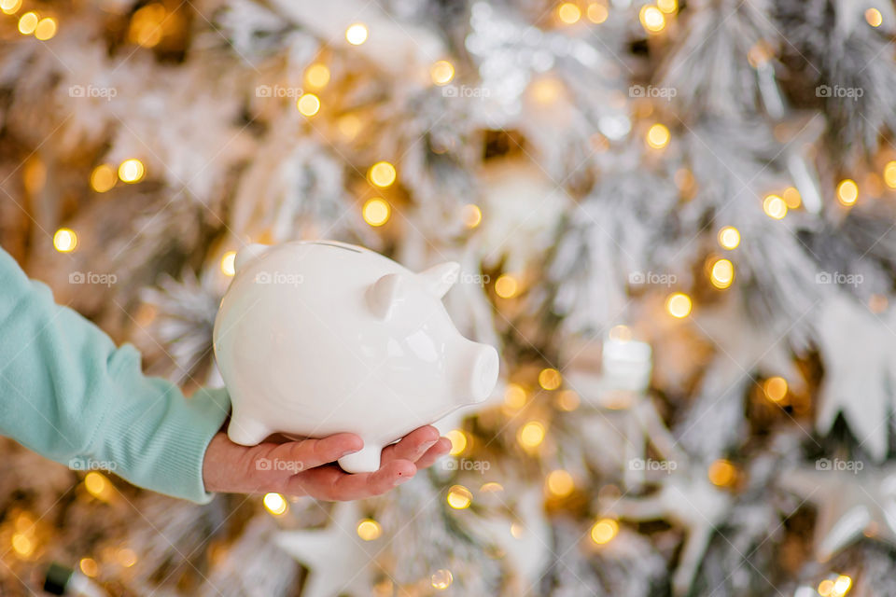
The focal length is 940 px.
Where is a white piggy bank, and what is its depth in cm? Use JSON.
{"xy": [343, 347], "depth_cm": 53.6}
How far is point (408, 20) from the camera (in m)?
0.80
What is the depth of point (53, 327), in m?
0.59
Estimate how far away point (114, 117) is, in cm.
79.4
